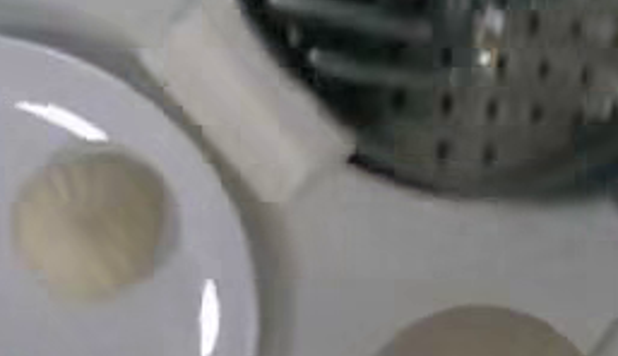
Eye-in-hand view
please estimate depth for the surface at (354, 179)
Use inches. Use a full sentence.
The distance from the camera to the surface at (354, 179) is 21.1 in.

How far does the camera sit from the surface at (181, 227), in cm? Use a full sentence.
Looking through the camera, the surface at (181, 227) is about 50.4 cm away.

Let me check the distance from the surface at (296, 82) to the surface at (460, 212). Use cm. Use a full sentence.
The real-world distance between the surface at (296, 82) and the surface at (460, 212) is approximately 25.6 cm.

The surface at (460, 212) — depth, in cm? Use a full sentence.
In camera coordinates, the surface at (460, 212) has a depth of 54.9 cm.

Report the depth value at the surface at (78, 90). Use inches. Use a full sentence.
Along the camera's viewing axis, the surface at (78, 90) is 19.0 in out.

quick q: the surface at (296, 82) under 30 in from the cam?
yep

